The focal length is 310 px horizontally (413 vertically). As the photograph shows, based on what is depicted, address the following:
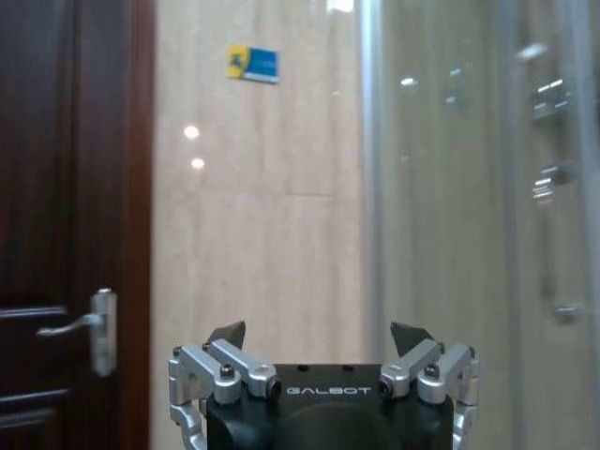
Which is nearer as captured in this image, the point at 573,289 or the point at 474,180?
the point at 573,289

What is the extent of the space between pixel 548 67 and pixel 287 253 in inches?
20.12

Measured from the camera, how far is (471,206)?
1.675 ft

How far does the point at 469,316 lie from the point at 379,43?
52.2 cm

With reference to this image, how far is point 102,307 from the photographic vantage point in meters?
0.68

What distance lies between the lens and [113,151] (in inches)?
27.60

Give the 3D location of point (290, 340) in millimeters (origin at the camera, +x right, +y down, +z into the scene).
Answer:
(-28, 190, 694)

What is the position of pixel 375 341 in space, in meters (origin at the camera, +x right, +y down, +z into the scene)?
(0.177, 0.203, 0.736)

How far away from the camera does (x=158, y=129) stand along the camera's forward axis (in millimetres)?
645

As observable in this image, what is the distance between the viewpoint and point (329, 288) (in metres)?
0.72

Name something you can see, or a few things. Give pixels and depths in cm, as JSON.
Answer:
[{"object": "door handle", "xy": [91, 321], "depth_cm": 67.8}]

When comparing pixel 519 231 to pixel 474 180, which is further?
pixel 474 180

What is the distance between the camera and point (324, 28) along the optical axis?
29.38 inches

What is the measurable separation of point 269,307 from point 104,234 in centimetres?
39.9

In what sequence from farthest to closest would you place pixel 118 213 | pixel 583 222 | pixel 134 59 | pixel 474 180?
pixel 118 213
pixel 134 59
pixel 474 180
pixel 583 222

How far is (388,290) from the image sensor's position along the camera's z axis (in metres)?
0.72

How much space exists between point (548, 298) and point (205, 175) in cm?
61.6

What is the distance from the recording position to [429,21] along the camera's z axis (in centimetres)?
66.6
